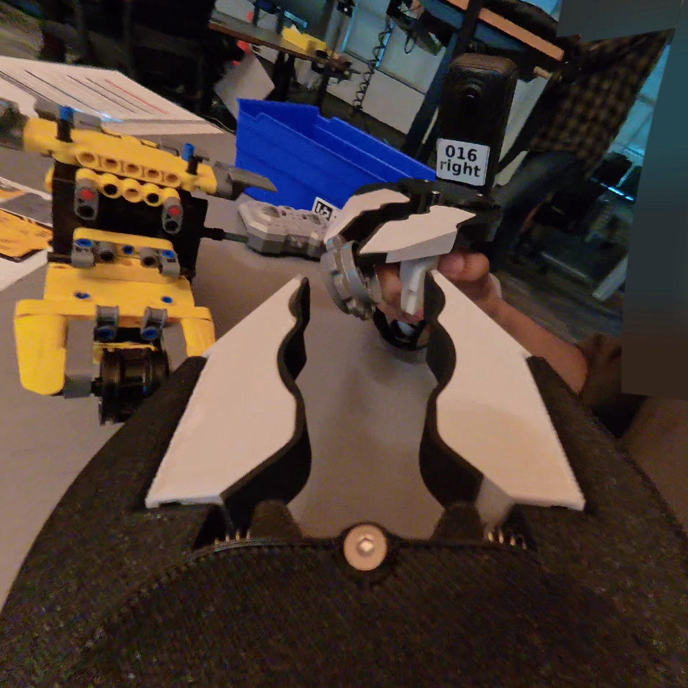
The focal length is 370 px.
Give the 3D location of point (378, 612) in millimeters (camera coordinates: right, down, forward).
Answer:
(5, 33, 48)

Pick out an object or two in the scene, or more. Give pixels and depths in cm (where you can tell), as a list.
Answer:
- grey battery box [280, 229]: 36.5 cm
- blue bin [313, 154]: 39.8 cm
- grey toothed ring [346, 281]

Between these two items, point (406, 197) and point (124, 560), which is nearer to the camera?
point (124, 560)

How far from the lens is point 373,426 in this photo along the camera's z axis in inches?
10.58

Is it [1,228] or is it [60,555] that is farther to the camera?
[1,228]

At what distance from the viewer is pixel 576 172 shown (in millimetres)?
1570

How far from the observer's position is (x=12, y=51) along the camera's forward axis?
247.3 centimetres

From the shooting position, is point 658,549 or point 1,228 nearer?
point 658,549

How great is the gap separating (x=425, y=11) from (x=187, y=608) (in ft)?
6.38

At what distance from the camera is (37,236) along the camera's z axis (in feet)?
0.94

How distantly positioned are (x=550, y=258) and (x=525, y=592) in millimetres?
4476

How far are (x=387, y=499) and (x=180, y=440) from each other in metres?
0.18

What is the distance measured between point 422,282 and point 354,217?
57 mm

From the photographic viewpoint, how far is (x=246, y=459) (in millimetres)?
72

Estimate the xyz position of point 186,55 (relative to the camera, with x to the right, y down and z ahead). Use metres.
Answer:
(-0.798, -1.499, 1.844)

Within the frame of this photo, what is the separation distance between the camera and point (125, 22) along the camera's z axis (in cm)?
150.3

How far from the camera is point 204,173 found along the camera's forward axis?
7.25 inches

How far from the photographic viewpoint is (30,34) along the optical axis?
111.79 inches
